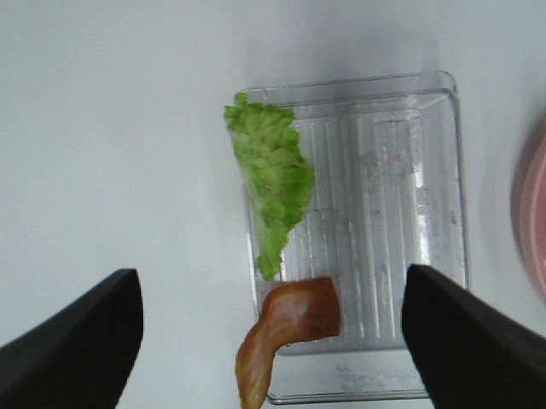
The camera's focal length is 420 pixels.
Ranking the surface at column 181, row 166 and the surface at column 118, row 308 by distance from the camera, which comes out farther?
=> The surface at column 181, row 166 lies farther out.
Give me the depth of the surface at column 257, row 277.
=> 310mm, roughly.
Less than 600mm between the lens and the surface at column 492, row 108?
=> Yes.
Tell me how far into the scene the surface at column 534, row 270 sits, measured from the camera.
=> Roughly 286mm.
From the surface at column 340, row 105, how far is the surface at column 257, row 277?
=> About 139mm apart.
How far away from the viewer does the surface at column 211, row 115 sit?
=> 303mm from the camera.
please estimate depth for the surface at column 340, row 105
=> Roughly 299mm.
